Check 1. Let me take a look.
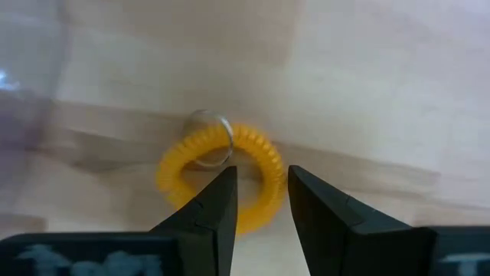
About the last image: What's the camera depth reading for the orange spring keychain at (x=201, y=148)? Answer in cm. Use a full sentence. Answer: The z-distance from the camera to the orange spring keychain at (x=201, y=148) is 10.8 centimetres.
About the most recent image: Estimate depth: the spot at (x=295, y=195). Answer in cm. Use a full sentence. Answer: The range from the camera to the spot at (x=295, y=195) is 10.1 centimetres.
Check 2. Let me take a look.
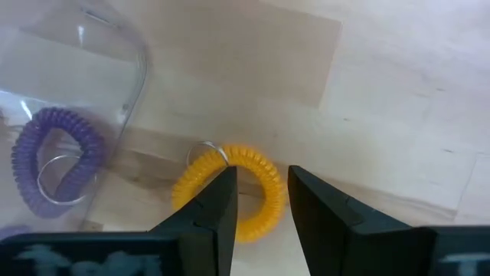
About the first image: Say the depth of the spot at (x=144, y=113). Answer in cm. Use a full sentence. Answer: The distance from the camera to the spot at (x=144, y=113) is 11.2 centimetres.
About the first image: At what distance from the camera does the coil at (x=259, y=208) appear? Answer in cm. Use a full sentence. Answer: From the lens, the coil at (x=259, y=208) is about 11.3 centimetres away.
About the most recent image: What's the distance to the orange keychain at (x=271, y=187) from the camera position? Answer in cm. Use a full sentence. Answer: The orange keychain at (x=271, y=187) is at a depth of 12.5 centimetres.
